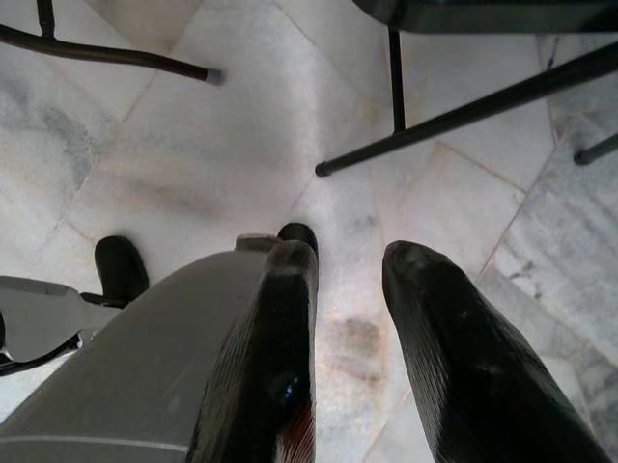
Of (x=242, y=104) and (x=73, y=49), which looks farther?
(x=242, y=104)

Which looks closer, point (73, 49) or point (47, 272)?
point (73, 49)

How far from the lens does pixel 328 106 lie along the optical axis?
0.662 meters

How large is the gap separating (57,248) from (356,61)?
60.7cm

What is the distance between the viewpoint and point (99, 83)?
0.673m

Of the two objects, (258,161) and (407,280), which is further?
(258,161)

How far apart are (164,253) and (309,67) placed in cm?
40.3

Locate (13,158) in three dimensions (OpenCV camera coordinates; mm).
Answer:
(-513, -116, 673)

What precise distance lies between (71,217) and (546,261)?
0.817m

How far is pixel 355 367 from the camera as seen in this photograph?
25.68 inches

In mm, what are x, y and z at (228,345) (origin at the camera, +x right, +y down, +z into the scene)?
(-13, 20, 63)

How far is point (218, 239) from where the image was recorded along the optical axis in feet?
2.160

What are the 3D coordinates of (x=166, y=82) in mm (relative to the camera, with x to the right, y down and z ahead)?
(-244, -248, 669)

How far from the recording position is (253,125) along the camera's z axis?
0.664m

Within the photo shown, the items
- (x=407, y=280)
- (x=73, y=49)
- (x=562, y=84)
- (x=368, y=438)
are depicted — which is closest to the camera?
(x=407, y=280)

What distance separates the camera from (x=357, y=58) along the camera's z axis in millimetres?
665

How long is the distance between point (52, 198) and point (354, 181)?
522 mm

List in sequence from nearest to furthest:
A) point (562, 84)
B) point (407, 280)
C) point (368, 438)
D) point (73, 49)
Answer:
point (407, 280)
point (562, 84)
point (73, 49)
point (368, 438)

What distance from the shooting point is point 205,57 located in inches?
26.39

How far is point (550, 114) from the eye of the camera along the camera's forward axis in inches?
26.06

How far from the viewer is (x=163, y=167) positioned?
2.181 feet

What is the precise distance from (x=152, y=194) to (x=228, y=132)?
0.168 m

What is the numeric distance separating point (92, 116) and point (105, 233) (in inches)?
8.13
